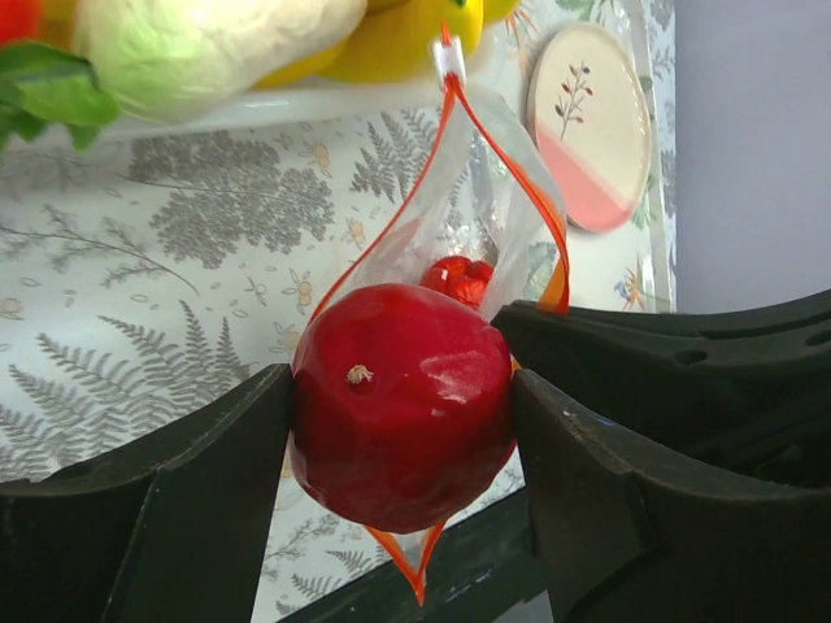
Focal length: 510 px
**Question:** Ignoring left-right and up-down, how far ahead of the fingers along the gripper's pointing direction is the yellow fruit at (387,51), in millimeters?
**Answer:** Approx. 175 mm.

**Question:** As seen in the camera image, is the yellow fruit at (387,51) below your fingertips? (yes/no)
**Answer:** No.

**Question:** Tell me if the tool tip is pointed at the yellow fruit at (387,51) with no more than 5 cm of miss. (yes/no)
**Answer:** Yes.

